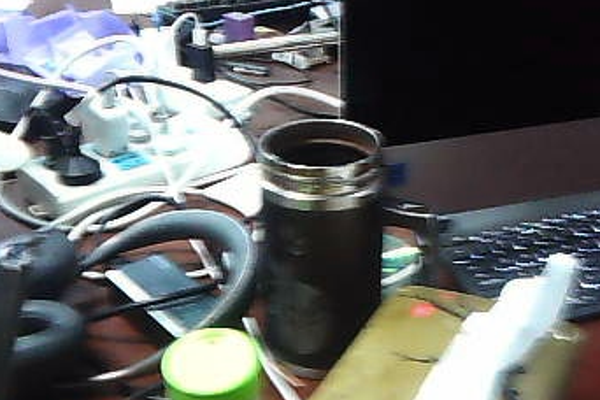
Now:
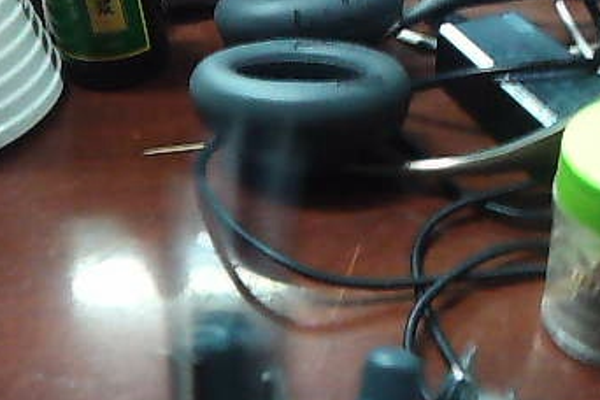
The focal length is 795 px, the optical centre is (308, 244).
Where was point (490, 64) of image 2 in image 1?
[142, 296]
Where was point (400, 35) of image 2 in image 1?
[83, 275]
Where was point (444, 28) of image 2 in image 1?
[109, 273]
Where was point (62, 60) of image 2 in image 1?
out of view
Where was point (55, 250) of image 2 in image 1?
out of view
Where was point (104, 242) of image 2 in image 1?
out of view
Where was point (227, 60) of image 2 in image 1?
out of view
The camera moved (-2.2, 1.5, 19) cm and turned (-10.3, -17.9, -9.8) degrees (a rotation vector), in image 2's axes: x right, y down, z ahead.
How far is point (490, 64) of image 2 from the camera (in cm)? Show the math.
Match in image 1: (142, 296)
Lens distortion: small
With the camera's turn undone = (142, 296) rotated by (10.3, 17.9, 9.8) degrees = (398, 145)
Parallax in x = 398 − 490 = -92 px
Pixels from centre = 398 − 308 = 90 px
Depth = (focal length × move right − pixels from centre × move ahead) / parallax = (795 × (-2.2) − 90 × 19) / (-92) = (-1749 − 1710) / (-92) = -3459 / (-92) = 37.6 cm
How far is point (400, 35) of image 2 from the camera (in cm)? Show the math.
Match in image 1: (83, 275)
Lens distortion: small
With the camera's turn undone = (83, 275) rotated by (10.3, 17.9, 9.8) degrees = (346, 115)
Parallax in y = 115 − 35 = 80 px
Pixels from centre = 115 − 244 = -129 px
Depth = (focal length × move down − pixels from centre × move ahead) / parallax = (795 × 1.5 − (-129) × 19) / 80 = (1192.5 − (-2451)) / 80 = 3643.5 / 80 = 45.5 cm
